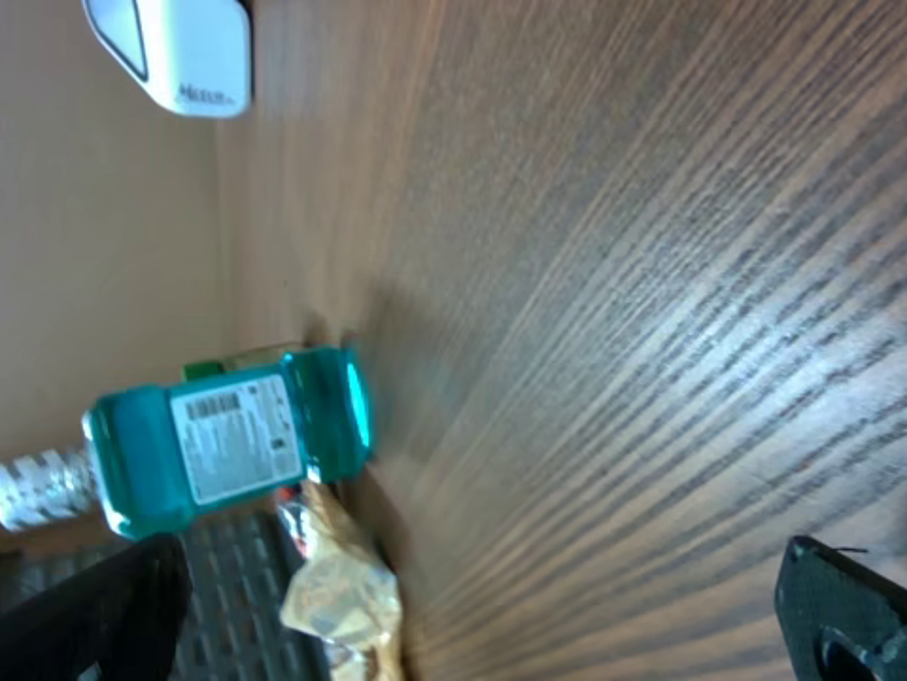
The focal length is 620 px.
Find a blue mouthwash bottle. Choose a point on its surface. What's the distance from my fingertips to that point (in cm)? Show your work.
Where the fingertips would meet: pixel (482, 564), depth ≈ 9.5 cm
Blue mouthwash bottle: pixel (197, 443), depth ≈ 30.9 cm
Forward = object depth - fingertip depth = 30.9 - 9.5 = 21.4 cm
Right of the fingertips ≈ -14.4 cm
Down from the fingertips ≈ 1.8 cm
Distance = √(forward² + right² + down²) = √(21.4² + (-14.4)² + 1.8²) = 25.9 cm
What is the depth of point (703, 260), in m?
0.118
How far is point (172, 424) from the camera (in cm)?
30.6
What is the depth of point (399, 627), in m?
0.360
